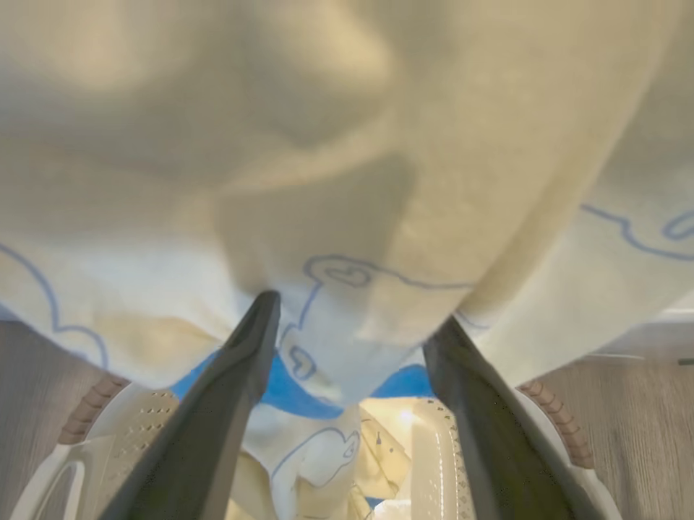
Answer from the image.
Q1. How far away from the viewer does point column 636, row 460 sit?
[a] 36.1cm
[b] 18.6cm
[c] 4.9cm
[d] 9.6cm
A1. [a] 36.1cm

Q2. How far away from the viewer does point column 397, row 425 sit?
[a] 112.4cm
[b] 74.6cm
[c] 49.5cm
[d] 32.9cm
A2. [d] 32.9cm

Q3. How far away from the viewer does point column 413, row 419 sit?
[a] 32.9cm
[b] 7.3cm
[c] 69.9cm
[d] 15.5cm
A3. [a] 32.9cm

